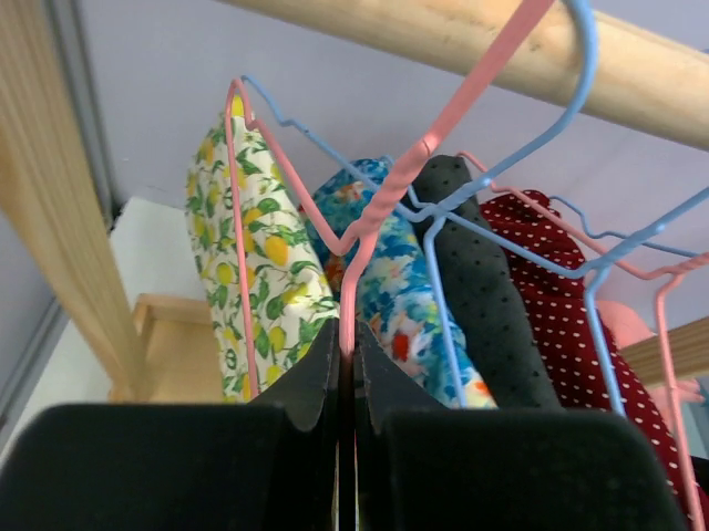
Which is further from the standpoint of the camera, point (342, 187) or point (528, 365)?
point (342, 187)

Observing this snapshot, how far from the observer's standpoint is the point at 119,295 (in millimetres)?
325

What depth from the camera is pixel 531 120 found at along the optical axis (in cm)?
51.0

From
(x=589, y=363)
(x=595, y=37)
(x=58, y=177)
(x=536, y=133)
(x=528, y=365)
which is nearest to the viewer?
(x=595, y=37)

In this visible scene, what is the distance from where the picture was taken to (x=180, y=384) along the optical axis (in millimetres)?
564

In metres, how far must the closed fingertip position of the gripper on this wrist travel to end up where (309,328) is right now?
0.15

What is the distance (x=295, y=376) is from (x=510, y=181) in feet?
1.88

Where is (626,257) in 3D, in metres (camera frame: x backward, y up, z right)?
(-0.722, 0.021, 0.456)

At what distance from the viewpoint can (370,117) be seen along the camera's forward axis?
52.7 centimetres

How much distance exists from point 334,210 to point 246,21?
22.7 centimetres

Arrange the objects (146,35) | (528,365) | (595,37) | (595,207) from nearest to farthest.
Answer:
(595,37), (528,365), (146,35), (595,207)

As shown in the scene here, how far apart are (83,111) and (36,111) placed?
44.9cm

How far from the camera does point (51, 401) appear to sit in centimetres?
51.3

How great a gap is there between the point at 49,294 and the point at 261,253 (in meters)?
0.45

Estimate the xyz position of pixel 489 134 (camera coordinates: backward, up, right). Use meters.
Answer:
(-0.533, 0.168, 0.165)

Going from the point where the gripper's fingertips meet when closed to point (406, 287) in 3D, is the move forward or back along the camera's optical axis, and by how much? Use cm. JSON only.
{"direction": "forward", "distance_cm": 17.2}

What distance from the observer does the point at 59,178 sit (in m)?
0.18

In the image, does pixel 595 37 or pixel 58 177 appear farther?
pixel 58 177

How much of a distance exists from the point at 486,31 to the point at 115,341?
1.107 feet

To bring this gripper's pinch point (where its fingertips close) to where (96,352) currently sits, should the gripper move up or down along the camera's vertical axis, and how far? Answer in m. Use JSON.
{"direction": "down", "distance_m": 0.046}

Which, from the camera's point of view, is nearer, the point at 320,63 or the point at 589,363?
the point at 589,363

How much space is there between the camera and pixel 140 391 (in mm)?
486

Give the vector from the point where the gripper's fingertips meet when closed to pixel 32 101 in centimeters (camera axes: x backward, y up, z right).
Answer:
(-0.3, 7.9, -11.3)

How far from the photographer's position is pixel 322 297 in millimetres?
303

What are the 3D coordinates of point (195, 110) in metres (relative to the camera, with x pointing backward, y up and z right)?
(-0.536, 0.200, -0.201)

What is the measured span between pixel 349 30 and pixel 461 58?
33mm

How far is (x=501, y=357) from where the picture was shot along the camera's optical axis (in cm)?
32.5
